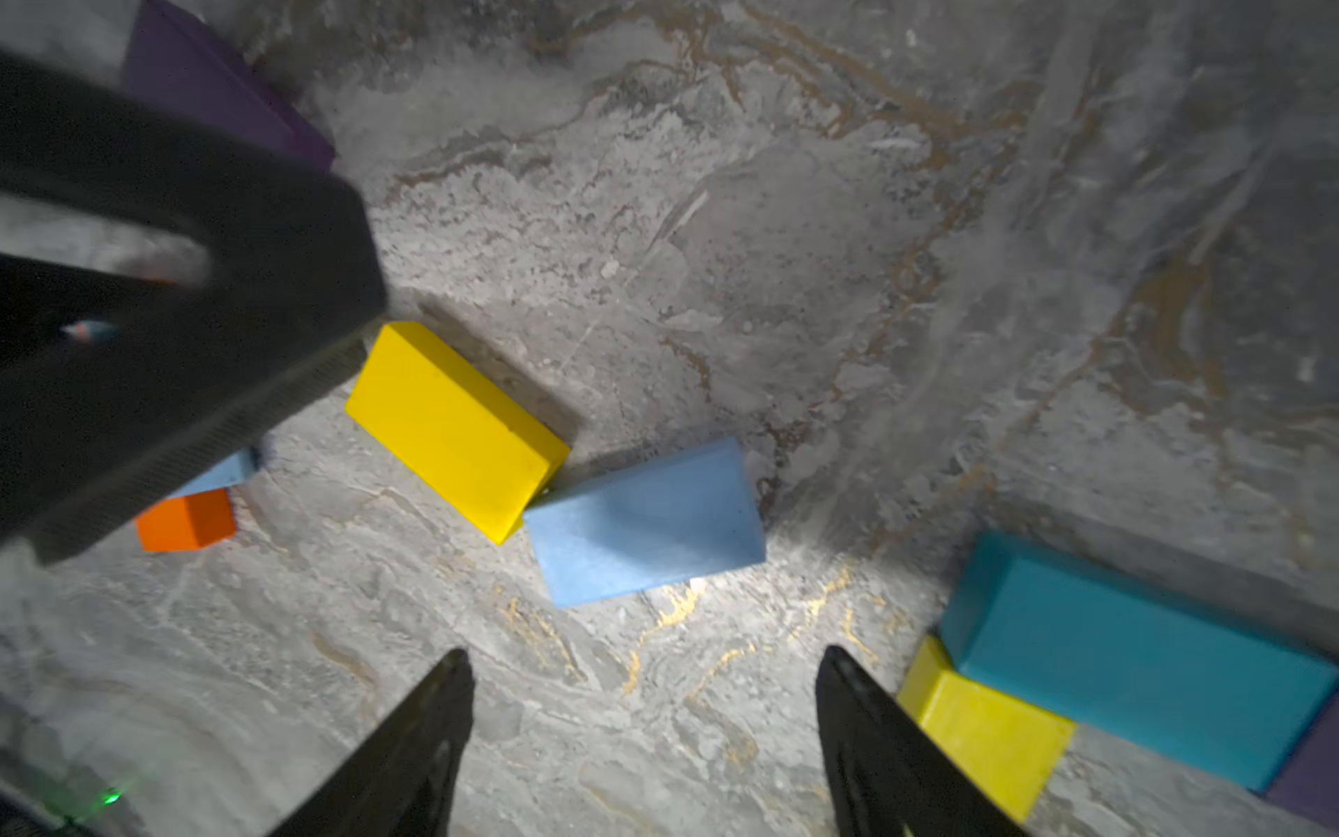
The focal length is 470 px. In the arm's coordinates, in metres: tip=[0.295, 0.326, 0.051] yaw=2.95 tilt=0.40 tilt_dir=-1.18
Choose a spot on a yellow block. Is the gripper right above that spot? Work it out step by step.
Yellow block: pixel (434, 411)
Spot straight below the gripper: (687, 579)
Offset right in the image: about -0.068 m
Offset up in the image: about 0.045 m
Image right, in the arm's axes = (cos(yaw), sin(yaw)) = (cos(2.95), sin(2.95)) = (-0.982, 0.190)
Image up, in the arm's axes = (-sin(yaw), cos(yaw)) = (-0.190, -0.982)
Move = offset right * image right + offset up * image up = -0.068 * (-0.982, 0.190) + 0.045 * (-0.190, -0.982) = (0.058, -0.057) m
Target = tip + move = (0.295, 0.326) + (0.058, -0.057) = (0.353, 0.269) m
Distance to move = sqrt(0.058^2 + (-0.057)^2) = 0.081 m
Lined up (within 0.02 m)? 0.081 >= 0.02, so no
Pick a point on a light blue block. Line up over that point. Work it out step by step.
Light blue block: pixel (657, 524)
Spot straight below the gripper: (687, 579)
Offset right in the image: about -0.005 m
Offset up in the image: about 0.020 m
Image right, in the arm's axes = (cos(yaw), sin(yaw)) = (cos(2.95), sin(2.95)) = (-0.982, 0.190)
Image up, in the arm's axes = (-sin(yaw), cos(yaw)) = (-0.190, -0.982)
Move = offset right * image right + offset up * image up = -0.005 * (-0.982, 0.190) + 0.020 * (-0.190, -0.982) = (0.001, -0.021) m
Target = tip + move = (0.295, 0.326) + (0.001, -0.021) = (0.296, 0.305) m
Distance to move = sqrt(0.001^2 + (-0.021)^2) = 0.021 m
Lined up before moving (within 0.02 m)? 0.021 >= 0.02, so no
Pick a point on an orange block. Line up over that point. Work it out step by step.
Orange block: pixel (188, 521)
Spot straight below the gripper: (687, 579)
Offset right in the image: about -0.172 m
Offset up in the image: about 0.005 m
Image right, in the arm's axes = (cos(yaw), sin(yaw)) = (cos(2.95), sin(2.95)) = (-0.982, 0.190)
Image up, in the arm's axes = (-sin(yaw), cos(yaw)) = (-0.190, -0.982)
Move = offset right * image right + offset up * image up = -0.172 * (-0.982, 0.190) + 0.005 * (-0.190, -0.982) = (0.168, -0.038) m
Target = tip + move = (0.295, 0.326) + (0.168, -0.038) = (0.463, 0.288) m
Distance to move = sqrt(0.168^2 + (-0.038)^2) = 0.172 m
Lined up before moving (within 0.02 m)? 0.172 >= 0.02, so no
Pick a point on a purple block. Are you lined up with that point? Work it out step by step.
Purple block: pixel (183, 71)
Spot straight below the gripper: (687, 579)
Offset right in the image: about -0.140 m
Offset up in the image: about 0.132 m
Image right, in the arm's axes = (cos(yaw), sin(yaw)) = (cos(2.95), sin(2.95)) = (-0.982, 0.190)
Image up, in the arm's axes = (-sin(yaw), cos(yaw)) = (-0.190, -0.982)
Move = offset right * image right + offset up * image up = -0.140 * (-0.982, 0.190) + 0.132 * (-0.190, -0.982) = (0.112, -0.156) m
Target = tip + move = (0.295, 0.326) + (0.112, -0.156) = (0.407, 0.170) m
Distance to move = sqrt(0.112^2 + (-0.156)^2) = 0.192 m
Lined up (within 0.02 m)? 0.192 >= 0.02, so no
